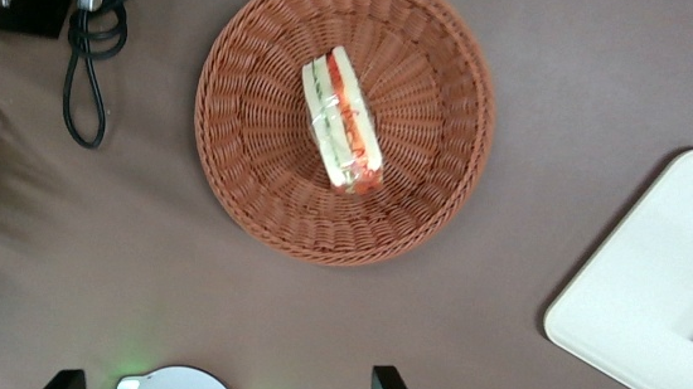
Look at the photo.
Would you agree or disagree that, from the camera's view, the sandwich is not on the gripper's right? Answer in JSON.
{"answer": "disagree"}
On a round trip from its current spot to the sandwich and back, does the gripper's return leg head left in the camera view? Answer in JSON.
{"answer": "yes"}
